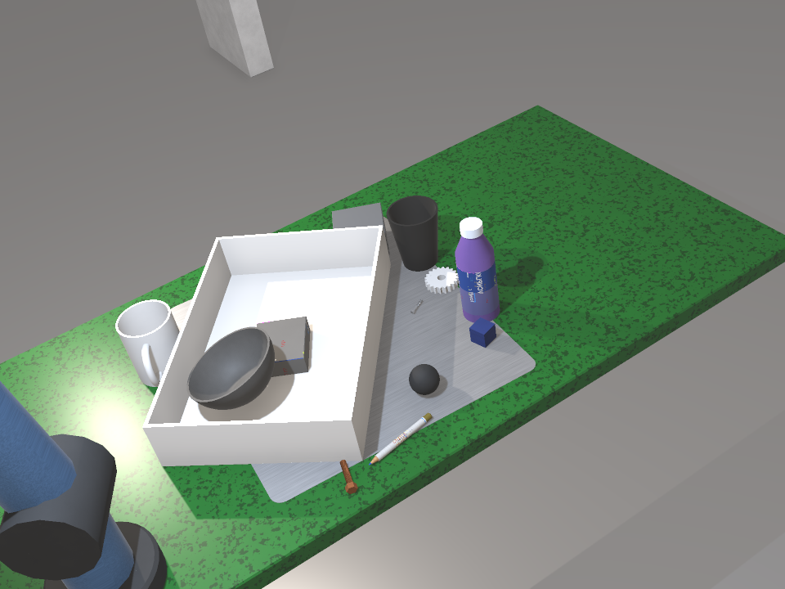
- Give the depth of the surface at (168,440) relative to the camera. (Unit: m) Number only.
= 1.10
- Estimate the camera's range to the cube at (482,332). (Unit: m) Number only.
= 1.19
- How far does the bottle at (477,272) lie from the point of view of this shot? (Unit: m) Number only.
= 1.18
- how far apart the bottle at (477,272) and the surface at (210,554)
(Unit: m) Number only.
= 0.48
